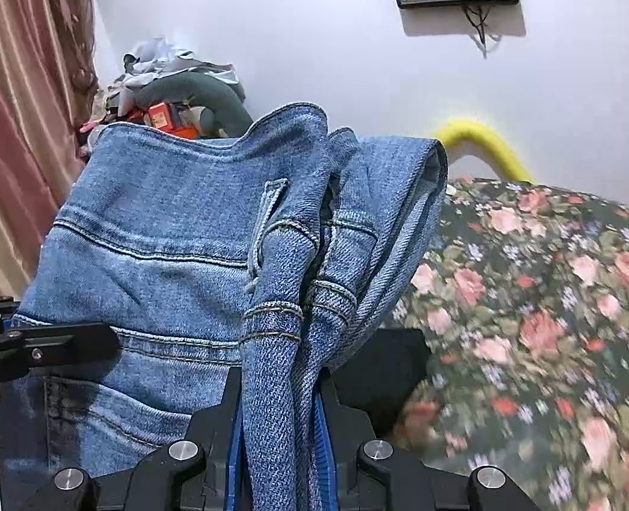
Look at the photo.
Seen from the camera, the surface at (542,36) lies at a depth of 0.86 metres.
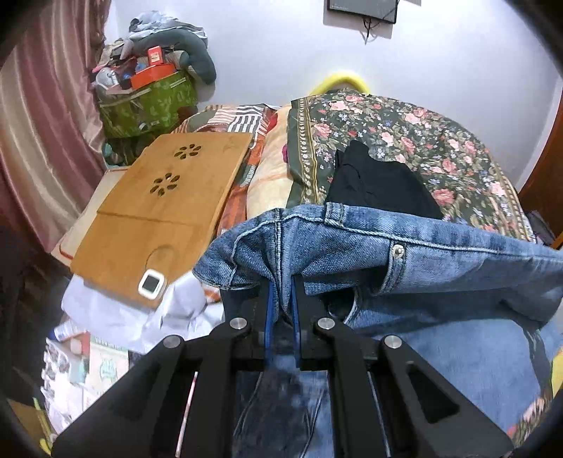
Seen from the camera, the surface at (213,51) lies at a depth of 0.99 metres.
